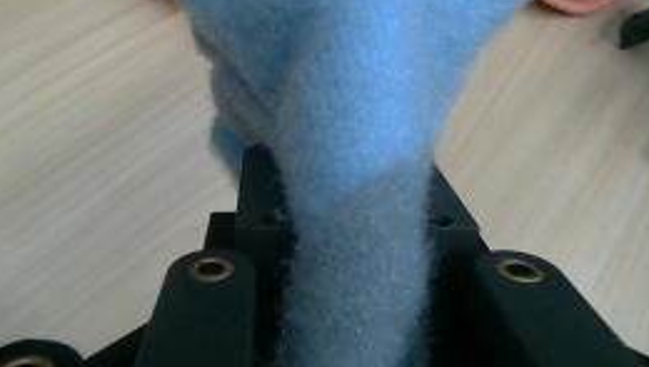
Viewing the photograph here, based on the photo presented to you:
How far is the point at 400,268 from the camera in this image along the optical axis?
0.078 metres

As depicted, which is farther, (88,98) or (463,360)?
(88,98)

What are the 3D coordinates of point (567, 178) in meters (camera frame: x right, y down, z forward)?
(0.129, -0.003, 0.298)

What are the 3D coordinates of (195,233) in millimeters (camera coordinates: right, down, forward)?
(-55, 21, 231)

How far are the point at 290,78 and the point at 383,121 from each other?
0.017m

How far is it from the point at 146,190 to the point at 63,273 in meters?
0.047

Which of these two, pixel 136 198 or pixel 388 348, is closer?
pixel 388 348

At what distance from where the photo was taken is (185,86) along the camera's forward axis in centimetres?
26.1

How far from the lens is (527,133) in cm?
30.5

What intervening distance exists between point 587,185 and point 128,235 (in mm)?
235

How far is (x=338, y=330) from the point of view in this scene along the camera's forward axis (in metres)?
0.075

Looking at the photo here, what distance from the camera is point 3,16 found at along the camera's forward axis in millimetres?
251

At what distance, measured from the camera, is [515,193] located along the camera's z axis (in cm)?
28.4

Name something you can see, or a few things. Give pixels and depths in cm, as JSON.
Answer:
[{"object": "blue glove", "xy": [368, 38], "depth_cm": 8.2}]

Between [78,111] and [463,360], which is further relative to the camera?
[78,111]

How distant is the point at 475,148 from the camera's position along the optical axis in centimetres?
29.0

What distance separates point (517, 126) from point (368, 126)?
0.811ft

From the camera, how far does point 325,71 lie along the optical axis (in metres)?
0.082
